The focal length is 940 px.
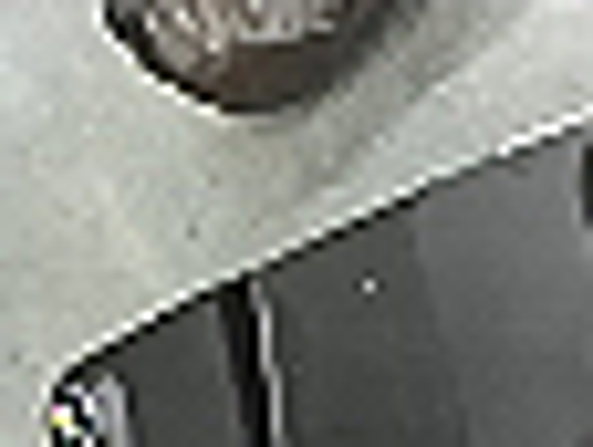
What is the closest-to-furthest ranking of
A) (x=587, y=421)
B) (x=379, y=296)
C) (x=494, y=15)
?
1. (x=587, y=421)
2. (x=379, y=296)
3. (x=494, y=15)

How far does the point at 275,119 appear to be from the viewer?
105.8cm

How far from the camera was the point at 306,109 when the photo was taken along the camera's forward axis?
1.03 m

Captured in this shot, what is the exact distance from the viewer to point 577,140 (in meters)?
0.56

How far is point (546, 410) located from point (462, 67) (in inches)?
17.44

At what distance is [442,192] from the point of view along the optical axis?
2.072 ft

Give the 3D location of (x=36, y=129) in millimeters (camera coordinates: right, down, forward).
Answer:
(-330, -119, 1312)

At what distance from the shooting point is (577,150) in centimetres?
56.3

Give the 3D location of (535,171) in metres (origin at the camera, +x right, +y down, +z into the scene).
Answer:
(0.151, -0.033, 0.582)

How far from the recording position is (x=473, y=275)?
1.988 feet

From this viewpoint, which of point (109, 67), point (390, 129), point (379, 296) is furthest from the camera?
point (109, 67)

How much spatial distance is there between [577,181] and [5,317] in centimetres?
99.6

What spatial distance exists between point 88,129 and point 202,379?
1.871 feet

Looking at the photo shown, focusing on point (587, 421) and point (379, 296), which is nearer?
point (587, 421)

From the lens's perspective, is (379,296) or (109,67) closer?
(379,296)

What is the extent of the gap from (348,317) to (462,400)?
14.9 cm

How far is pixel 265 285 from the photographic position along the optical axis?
0.79 m

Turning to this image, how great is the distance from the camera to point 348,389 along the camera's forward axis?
70.8 centimetres

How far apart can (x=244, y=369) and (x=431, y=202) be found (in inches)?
8.59

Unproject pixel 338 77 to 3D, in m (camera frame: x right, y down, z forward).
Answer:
(0.047, -0.152, 1.004)

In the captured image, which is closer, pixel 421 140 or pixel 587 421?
pixel 587 421

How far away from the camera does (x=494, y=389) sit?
583 mm
